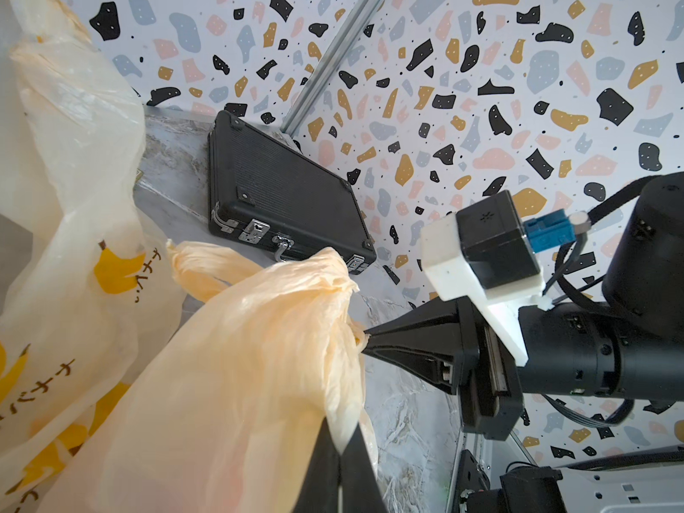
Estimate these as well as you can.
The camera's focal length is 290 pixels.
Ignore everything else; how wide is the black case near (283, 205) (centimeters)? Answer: Approximately 30.7 cm.
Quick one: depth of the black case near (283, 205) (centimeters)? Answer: Approximately 42.2 cm.
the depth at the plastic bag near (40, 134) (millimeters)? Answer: Approximately 146 mm.
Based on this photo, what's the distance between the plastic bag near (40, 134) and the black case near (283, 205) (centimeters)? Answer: Approximately 28.4 cm.
